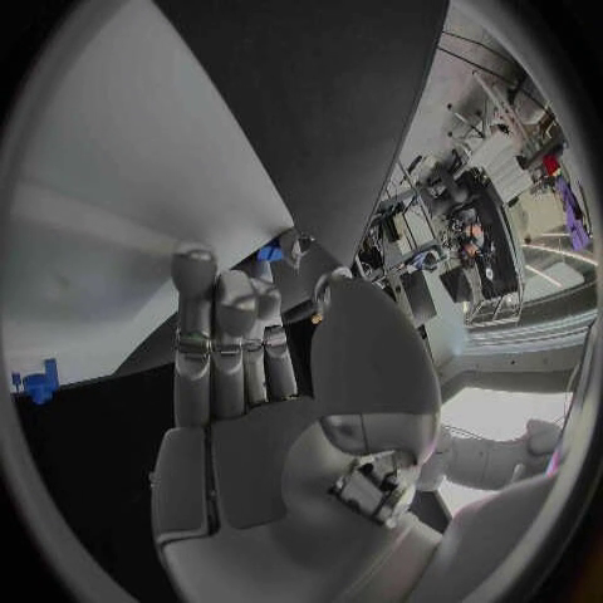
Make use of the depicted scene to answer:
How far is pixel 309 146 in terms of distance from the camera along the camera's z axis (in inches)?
2.48

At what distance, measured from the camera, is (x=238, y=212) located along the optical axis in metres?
0.07

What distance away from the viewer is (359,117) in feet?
0.18

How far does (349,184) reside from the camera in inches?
3.88

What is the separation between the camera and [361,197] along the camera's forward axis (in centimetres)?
12.1

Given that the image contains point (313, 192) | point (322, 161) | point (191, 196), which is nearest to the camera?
point (191, 196)

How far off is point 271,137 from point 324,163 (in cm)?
3.4

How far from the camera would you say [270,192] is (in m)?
0.07

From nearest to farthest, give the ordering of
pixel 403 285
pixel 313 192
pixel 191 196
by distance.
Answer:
pixel 191 196
pixel 313 192
pixel 403 285

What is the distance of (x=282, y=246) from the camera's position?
114 millimetres

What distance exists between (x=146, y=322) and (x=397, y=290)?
4.024ft

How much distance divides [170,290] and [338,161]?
12.5 cm

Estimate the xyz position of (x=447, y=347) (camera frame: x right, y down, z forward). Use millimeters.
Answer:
(2800, 686, 2362)

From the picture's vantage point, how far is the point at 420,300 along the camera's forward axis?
97.9 cm

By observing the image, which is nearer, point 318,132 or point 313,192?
point 318,132

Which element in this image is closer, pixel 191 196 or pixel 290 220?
pixel 191 196

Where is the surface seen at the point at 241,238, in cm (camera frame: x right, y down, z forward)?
(-3.3, -3.0, 9.4)

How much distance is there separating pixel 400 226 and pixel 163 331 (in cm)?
130.2

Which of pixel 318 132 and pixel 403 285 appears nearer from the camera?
pixel 318 132

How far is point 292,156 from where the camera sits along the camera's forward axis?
6.5 centimetres

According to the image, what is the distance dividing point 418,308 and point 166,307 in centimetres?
129.0

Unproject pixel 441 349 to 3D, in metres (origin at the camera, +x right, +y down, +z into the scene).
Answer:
(2.691, 0.726, 2.426)

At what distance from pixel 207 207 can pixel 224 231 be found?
2.0 cm
